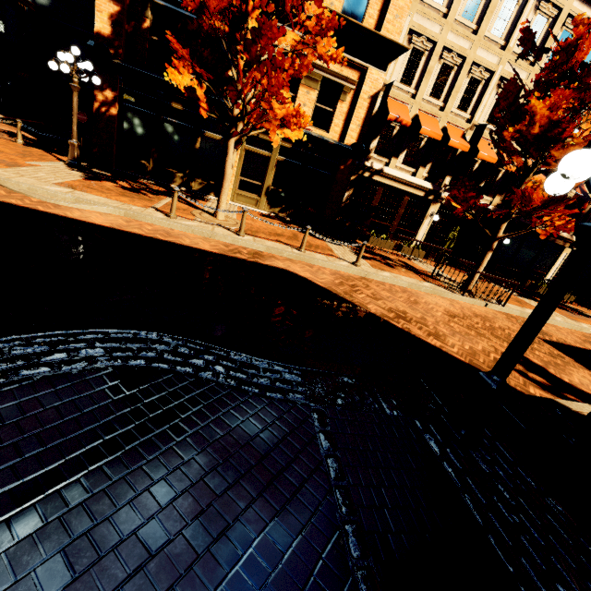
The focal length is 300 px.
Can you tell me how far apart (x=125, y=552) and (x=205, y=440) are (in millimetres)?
895

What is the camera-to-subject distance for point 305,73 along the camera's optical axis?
7.94 metres

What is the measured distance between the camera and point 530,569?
2.37 meters

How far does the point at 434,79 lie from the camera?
533 inches

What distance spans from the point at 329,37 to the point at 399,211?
10.0 metres

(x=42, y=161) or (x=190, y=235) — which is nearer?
(x=190, y=235)

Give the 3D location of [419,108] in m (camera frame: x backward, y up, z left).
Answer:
(-13.83, 8.75, -5.81)

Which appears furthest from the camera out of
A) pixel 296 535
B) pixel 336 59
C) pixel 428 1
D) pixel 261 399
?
pixel 428 1

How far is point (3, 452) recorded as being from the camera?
83.0 inches

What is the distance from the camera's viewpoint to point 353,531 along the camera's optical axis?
2225 millimetres

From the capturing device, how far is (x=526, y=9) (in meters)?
12.8

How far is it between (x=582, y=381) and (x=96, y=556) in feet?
31.3

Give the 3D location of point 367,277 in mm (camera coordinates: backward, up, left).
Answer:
(-9719, 592, -2354)

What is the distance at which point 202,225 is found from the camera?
882 cm

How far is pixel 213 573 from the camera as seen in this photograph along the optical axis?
5.83 feet

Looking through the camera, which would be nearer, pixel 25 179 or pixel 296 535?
pixel 296 535

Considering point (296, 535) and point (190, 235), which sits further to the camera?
point (190, 235)

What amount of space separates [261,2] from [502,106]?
28.0 ft

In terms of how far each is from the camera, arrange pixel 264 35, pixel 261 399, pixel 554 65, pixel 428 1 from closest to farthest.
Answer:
pixel 261 399
pixel 264 35
pixel 554 65
pixel 428 1

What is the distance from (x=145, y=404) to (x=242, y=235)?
6835 millimetres

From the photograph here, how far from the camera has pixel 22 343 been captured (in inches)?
119

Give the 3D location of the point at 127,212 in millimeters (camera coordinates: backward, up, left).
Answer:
(-7812, 2185, 4431)

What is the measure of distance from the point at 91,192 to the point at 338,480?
9807 millimetres
